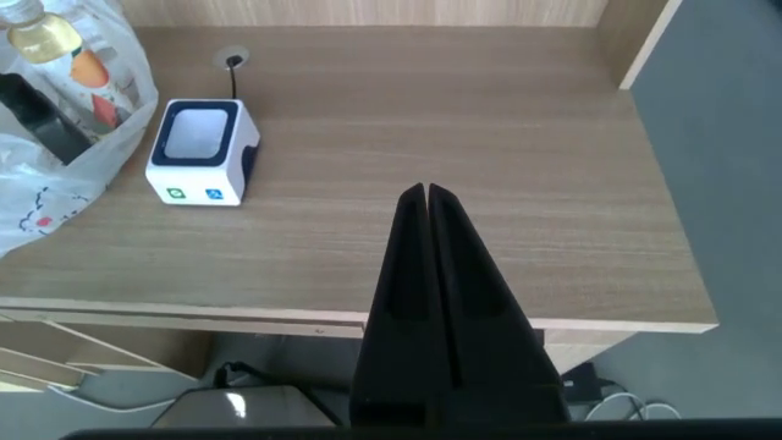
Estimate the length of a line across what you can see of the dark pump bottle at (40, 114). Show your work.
Actual span ~ 3.7 cm
Endpoints: (27, 128), (53, 102)
Apparent span = sqrt((53 - 27)**2 + (128 - 102)**2) = 37 px
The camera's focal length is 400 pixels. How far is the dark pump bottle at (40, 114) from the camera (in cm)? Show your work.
Depth = focal length * actual span / apparent span = 400 * 3.7 / 37 = 40.0 cm
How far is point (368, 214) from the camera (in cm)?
46.5
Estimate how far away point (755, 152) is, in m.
1.531
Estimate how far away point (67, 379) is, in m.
1.033
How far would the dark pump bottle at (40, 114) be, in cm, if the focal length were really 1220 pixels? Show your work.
Depth = focal length * actual span / apparent span = 1220 * 3.7 / 37 = 122.0 cm
